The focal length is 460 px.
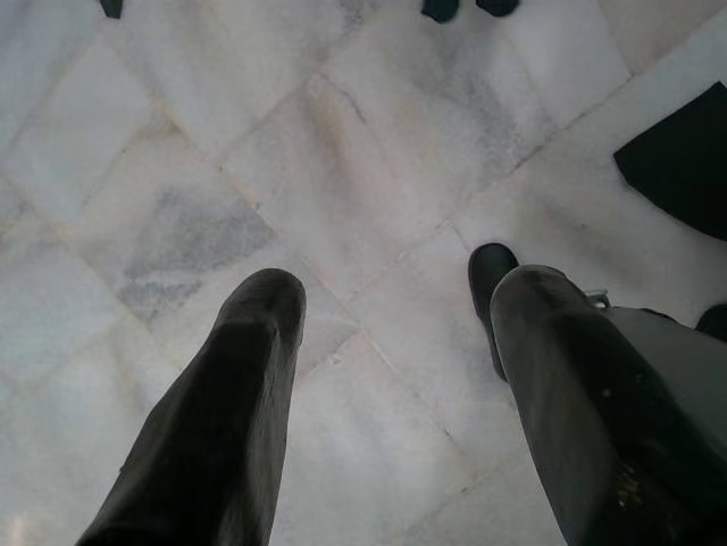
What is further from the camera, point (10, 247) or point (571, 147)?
point (10, 247)

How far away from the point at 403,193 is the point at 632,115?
307 mm

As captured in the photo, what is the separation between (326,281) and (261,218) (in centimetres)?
12.7

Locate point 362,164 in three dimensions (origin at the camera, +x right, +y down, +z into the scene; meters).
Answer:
(-0.006, -0.150, 0.619)

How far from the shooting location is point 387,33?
601mm

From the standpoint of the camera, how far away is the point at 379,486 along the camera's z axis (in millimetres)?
648

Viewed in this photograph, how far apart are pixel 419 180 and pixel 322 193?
0.440ft

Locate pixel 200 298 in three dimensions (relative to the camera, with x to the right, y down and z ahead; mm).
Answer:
(-242, 34, 661)

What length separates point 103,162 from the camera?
0.662m

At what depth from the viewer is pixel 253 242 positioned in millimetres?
644

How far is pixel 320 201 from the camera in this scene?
62.8 centimetres

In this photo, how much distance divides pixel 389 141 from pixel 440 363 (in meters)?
0.309

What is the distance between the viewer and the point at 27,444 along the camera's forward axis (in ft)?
2.356

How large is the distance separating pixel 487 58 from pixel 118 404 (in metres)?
0.728

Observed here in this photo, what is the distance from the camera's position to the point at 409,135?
0.609 m

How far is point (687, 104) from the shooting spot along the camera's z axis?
573 mm

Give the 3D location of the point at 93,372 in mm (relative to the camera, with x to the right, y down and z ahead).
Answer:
(-420, 149, 693)

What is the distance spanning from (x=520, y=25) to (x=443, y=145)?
17.9 centimetres

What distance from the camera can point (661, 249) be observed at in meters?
0.589

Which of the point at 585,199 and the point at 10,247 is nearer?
the point at 585,199
